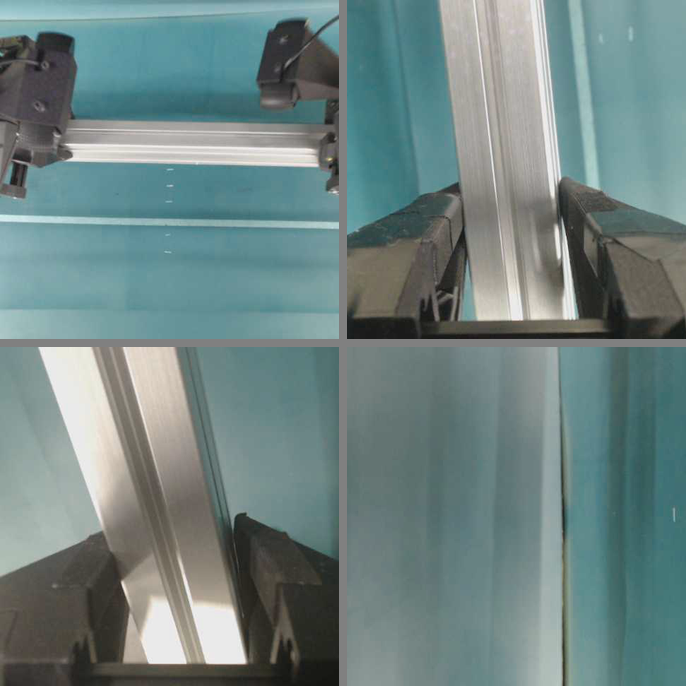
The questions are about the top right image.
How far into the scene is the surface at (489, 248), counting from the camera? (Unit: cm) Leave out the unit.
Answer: 14.6
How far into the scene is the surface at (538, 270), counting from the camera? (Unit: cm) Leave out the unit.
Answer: 14.7
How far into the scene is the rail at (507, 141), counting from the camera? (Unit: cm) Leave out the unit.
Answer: 14.3
